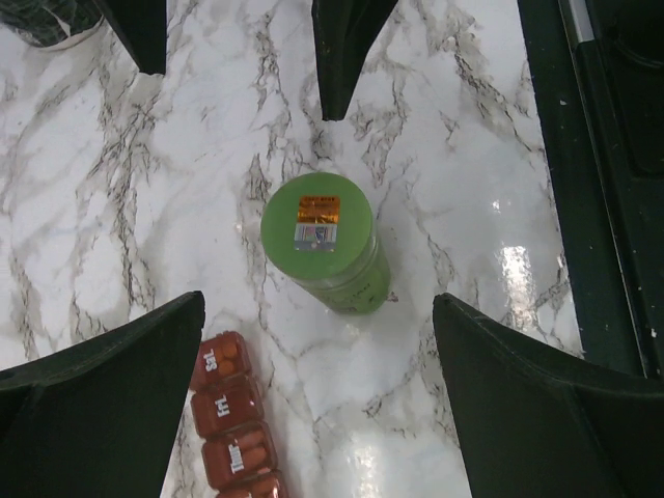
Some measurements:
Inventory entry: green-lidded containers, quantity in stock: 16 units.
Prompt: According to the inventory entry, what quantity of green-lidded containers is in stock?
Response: The entry lists 16 units in stock.

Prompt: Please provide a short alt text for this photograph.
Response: A green cylindrical container and a reddish weekly pill organizer rest on a marble-patterned surface beneath a dark gripper.

Prompt: Judging from the image, how far is the green-lidded pill bottle at (316, 230) from the pill organizer at (230, 425)?
Response: 5.5 inches.

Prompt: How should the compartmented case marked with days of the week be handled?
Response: Keep it level with lids closed.

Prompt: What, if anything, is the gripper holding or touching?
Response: Nothing.

Prompt: How far is the point at (379, 439) from me, looking through this camera?
Response: 9.5 inches.

